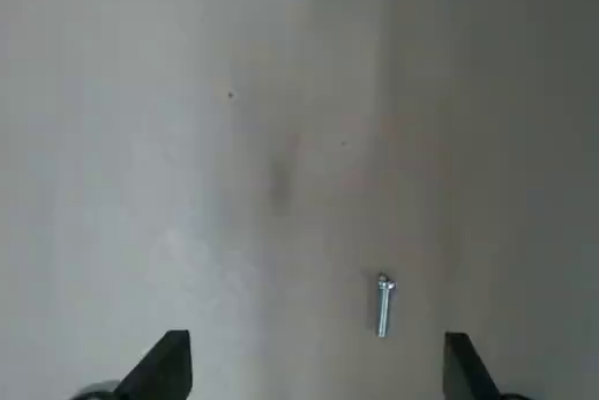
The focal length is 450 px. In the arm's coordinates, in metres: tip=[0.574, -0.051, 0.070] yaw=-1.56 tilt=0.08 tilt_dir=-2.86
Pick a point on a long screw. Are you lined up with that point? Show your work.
Long screw: at (384, 303)
Spot straight below the gripper: (326, 266)
Offset right in the image ≈ 0.029 m
Offset up in the image ≈ -0.020 m
Image right, in the arm's axes = (cos(yaw), sin(yaw)) = (cos(-1.56), sin(-1.56)) = (0.011, -1.000)
Image up, in the arm's axes = (-sin(yaw), cos(yaw)) = (1.000, 0.011)
Move = offset right × image right + offset up × image up = 0.029 × (0.011, -1.000) + (-0.020) × (1.000, 0.011) = (-0.020, -0.029) m
Target = tip + move = (0.574, -0.051) + (-0.020, -0.029) = (0.554, -0.080) m
Length of the move = √((-0.020)² + (-0.029)²) = 0.035 m
Lined up (within 0.02 m)? 0.035 ≥ 0.02, so no
